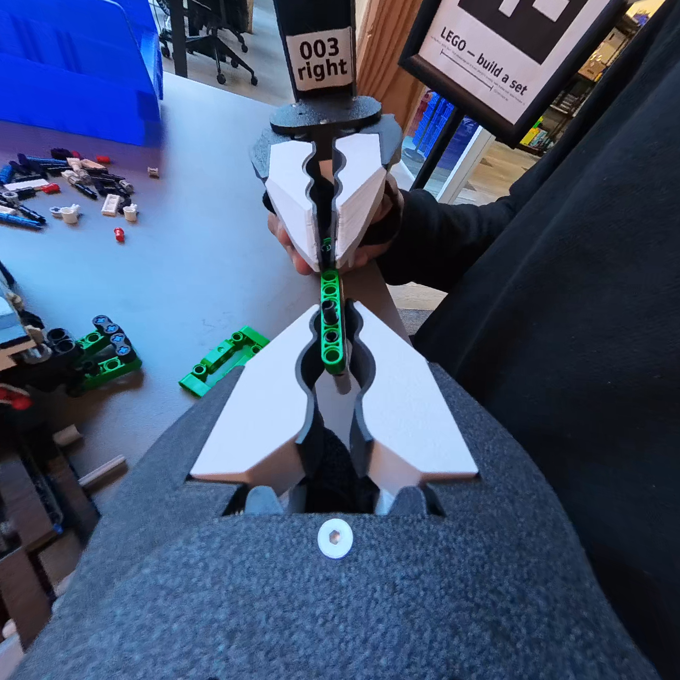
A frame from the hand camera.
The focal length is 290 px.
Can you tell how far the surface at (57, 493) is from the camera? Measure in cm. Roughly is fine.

Approximately 12 cm.

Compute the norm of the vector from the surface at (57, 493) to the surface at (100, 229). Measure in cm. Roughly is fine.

Approximately 19 cm.

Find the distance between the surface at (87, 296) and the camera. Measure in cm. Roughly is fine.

Approximately 18 cm.

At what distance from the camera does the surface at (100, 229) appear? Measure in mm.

Approximately 214 mm.

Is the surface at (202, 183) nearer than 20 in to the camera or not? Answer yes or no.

Yes.

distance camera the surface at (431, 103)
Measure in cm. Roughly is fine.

Approximately 283 cm.

